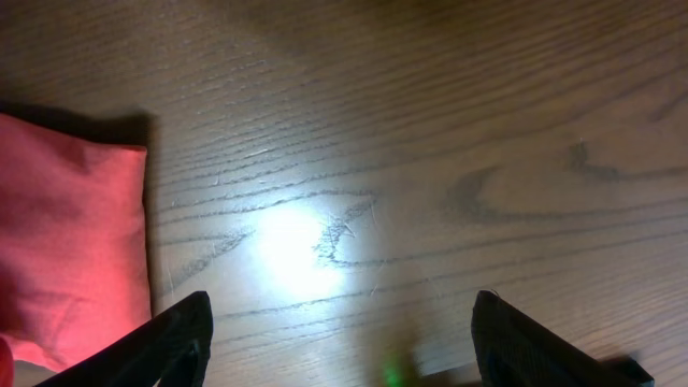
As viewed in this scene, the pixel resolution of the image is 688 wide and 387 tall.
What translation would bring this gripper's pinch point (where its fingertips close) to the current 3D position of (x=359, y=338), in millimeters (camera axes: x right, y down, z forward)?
(14, 74, 163)

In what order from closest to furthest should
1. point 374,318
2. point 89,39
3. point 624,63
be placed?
1. point 89,39
2. point 624,63
3. point 374,318

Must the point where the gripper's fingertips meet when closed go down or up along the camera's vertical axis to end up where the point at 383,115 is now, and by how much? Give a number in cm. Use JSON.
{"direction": "up", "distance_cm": 7.8}

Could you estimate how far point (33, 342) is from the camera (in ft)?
0.698

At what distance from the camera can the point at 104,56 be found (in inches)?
6.93

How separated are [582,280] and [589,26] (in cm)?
17.4

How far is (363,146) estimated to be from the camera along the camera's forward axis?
0.204m

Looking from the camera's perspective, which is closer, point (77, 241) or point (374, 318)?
point (77, 241)

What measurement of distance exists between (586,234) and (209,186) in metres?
0.253

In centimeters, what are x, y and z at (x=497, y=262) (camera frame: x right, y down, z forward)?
(10.9, 5.0, 24.3)

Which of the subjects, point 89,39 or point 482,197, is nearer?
point 89,39

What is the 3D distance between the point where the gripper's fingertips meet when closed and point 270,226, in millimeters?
132

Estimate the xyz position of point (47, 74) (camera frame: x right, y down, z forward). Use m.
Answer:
(-0.150, -0.060, 0.177)

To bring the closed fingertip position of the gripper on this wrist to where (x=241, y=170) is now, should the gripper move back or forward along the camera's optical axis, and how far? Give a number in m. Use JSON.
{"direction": "forward", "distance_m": 0.109}

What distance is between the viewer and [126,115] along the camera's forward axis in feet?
0.615

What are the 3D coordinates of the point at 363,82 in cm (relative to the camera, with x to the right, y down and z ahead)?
(1.3, -6.0, 19.1)

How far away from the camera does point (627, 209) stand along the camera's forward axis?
0.769 feet

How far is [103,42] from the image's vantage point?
0.173m

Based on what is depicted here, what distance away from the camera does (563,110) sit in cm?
20.5

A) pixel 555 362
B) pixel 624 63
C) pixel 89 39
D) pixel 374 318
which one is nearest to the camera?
pixel 555 362

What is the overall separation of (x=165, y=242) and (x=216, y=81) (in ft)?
0.347

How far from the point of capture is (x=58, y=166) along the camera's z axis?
0.178 metres

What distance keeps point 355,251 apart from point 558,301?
16.3 cm

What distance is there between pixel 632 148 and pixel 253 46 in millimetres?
238

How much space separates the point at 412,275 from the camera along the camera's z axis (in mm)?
241

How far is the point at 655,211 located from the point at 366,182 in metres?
0.203

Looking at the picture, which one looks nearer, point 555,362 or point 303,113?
point 555,362
